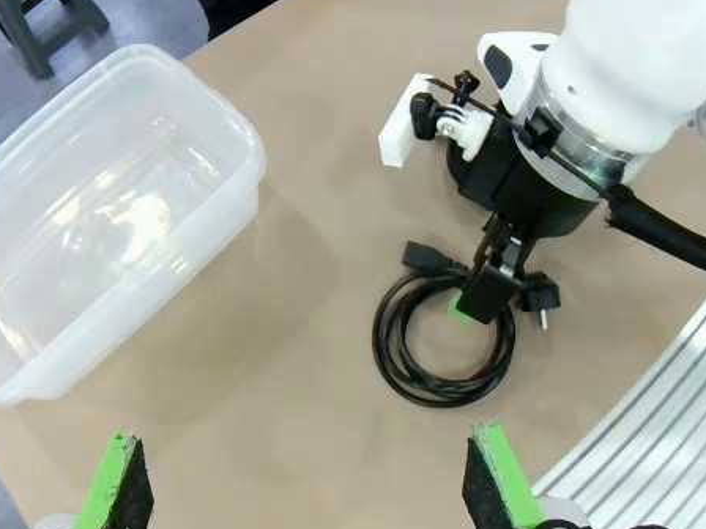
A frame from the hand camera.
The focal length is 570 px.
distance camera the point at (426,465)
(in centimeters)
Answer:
47.8 cm
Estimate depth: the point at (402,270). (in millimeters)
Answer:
542 mm
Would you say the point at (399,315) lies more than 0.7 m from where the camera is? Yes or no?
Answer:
no
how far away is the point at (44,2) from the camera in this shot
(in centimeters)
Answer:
183.8 cm
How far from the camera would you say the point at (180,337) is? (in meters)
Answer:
0.521 m
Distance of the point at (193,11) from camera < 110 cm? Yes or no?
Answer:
no
